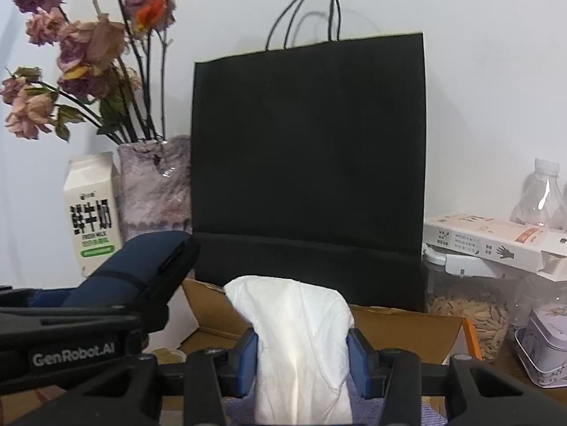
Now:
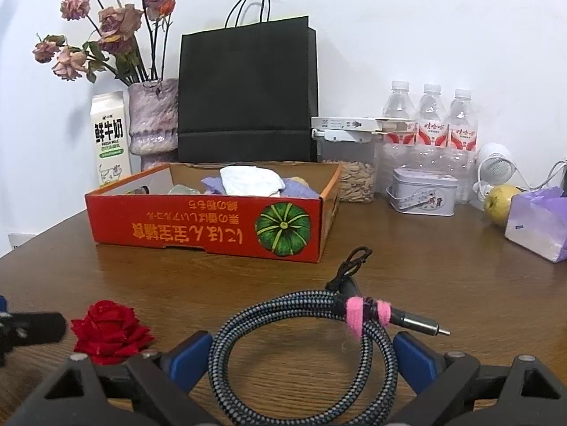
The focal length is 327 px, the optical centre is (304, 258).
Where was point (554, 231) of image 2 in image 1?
out of view
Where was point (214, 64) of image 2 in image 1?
[247, 116]
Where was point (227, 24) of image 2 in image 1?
[269, 44]
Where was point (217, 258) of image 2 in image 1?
out of view
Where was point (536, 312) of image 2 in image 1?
out of view
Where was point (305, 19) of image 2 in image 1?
[417, 38]
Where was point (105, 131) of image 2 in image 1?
[86, 217]
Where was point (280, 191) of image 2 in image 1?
out of view
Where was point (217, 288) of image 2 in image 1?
out of view
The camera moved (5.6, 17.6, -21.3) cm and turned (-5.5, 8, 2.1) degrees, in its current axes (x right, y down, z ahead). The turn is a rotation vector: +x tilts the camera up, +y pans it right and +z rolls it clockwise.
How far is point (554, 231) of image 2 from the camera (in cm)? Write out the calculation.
Same point in image 1: out of view, so can't triangulate
Depth by eye ≈ 34.1 cm
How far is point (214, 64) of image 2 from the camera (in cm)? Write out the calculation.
Same point in image 1: (247, 116)
Lens distortion: too large to triangulate
Depth by eye ≈ 49.1 cm
